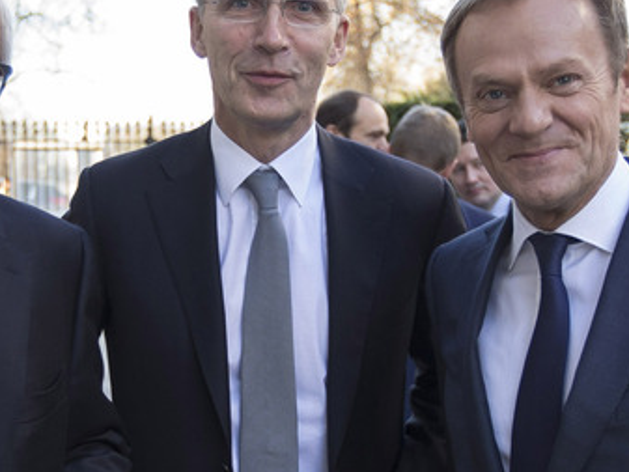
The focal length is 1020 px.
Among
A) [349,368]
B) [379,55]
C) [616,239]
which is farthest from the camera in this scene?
[379,55]

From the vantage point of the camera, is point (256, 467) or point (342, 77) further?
point (342, 77)

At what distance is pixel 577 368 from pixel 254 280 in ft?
2.40

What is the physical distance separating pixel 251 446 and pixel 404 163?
827 millimetres

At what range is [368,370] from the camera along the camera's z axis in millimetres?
2300

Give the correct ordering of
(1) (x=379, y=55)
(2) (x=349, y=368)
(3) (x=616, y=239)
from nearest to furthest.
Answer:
(3) (x=616, y=239) → (2) (x=349, y=368) → (1) (x=379, y=55)

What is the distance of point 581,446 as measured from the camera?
68.0 inches

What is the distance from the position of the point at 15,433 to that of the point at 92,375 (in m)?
0.33

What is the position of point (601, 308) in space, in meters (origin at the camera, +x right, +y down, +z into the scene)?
(0.49, 0.13, 1.79)

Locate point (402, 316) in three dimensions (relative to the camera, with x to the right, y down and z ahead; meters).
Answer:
(0.20, 0.19, 2.37)

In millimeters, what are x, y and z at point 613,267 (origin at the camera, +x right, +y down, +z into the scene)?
(510, 56, 1822)

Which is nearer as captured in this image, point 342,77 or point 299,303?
point 299,303

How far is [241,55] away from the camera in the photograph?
7.57ft

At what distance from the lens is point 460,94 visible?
206 centimetres

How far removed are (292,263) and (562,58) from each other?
0.75m

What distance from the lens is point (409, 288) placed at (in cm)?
240

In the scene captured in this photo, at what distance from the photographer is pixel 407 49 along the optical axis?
26.8 m

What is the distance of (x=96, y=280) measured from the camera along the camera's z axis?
88.6 inches

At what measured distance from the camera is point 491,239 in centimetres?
213

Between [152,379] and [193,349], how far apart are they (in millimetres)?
127

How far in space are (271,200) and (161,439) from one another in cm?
59

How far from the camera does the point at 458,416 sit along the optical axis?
1.99m
